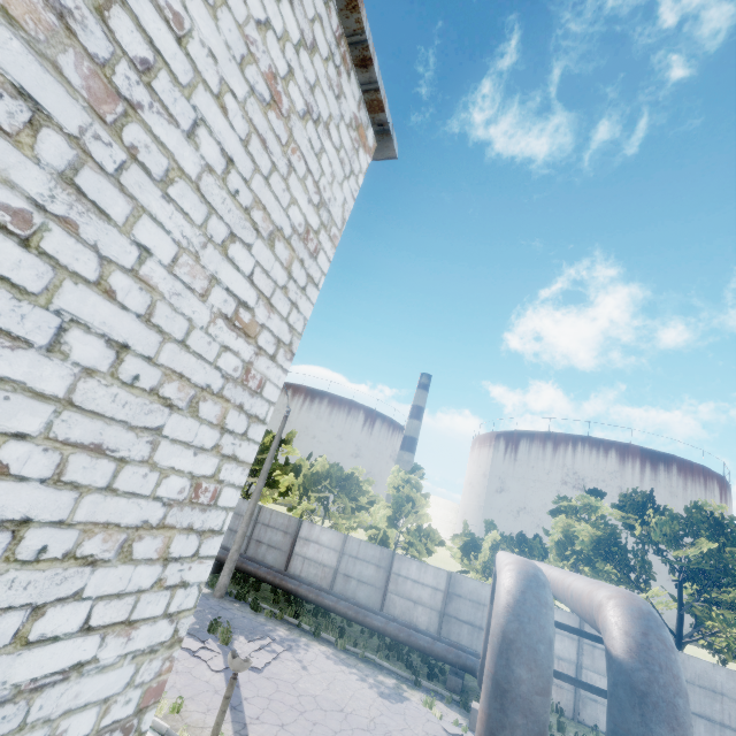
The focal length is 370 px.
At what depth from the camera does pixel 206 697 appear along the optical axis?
30.4ft

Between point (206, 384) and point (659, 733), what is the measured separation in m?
4.76

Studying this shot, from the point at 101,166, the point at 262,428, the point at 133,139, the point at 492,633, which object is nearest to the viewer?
the point at 101,166

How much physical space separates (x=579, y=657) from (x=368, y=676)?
30.6 feet

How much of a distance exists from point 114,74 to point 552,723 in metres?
20.2

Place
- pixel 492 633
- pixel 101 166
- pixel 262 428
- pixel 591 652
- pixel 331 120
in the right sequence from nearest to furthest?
pixel 101 166, pixel 492 633, pixel 262 428, pixel 331 120, pixel 591 652

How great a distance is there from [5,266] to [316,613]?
1976cm

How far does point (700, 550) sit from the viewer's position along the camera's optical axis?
48.6 ft

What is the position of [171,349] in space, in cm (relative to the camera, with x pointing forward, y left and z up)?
(317, 169, 16)

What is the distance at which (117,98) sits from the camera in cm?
252

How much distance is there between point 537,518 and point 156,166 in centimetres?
8396

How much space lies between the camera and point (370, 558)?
19.7 m

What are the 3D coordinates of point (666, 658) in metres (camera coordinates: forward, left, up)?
(3.19, -2.59, -2.52)

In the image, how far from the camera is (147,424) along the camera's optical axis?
306 centimetres

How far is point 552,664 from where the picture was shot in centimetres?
339

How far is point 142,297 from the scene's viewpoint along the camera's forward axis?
287 cm

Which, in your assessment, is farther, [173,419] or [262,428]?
[262,428]

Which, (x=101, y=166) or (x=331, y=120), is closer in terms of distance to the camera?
(x=101, y=166)

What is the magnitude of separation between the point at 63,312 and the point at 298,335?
2717mm

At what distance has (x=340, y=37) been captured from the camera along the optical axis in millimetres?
4848

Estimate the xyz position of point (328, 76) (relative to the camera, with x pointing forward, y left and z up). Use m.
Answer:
(4.71, 0.51, 3.73)

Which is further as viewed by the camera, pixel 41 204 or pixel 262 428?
pixel 262 428

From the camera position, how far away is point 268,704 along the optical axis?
977 centimetres
